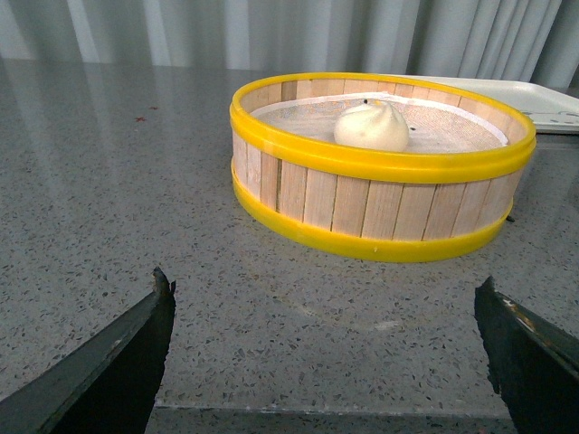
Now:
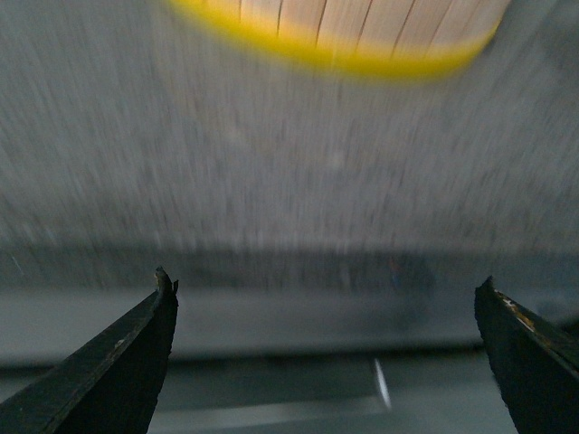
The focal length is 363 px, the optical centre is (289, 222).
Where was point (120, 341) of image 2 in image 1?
on the gripper
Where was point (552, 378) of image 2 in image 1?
on the gripper
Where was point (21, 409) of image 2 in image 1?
on the gripper
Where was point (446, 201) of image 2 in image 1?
hidden
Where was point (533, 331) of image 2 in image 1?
on the gripper
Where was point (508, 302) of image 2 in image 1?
on the gripper
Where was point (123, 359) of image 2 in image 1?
on the gripper
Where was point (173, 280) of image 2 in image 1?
on the gripper
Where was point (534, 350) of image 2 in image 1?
on the gripper
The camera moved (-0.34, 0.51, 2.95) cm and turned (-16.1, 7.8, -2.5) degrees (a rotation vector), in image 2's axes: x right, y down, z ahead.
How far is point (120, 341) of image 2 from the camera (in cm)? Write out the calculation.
Match in image 1: it moves with the camera, so can't triangulate
Estimated depth ≈ 7.4 cm
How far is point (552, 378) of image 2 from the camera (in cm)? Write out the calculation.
Match in image 1: it moves with the camera, so can't triangulate
Estimated depth ≈ 7.3 cm
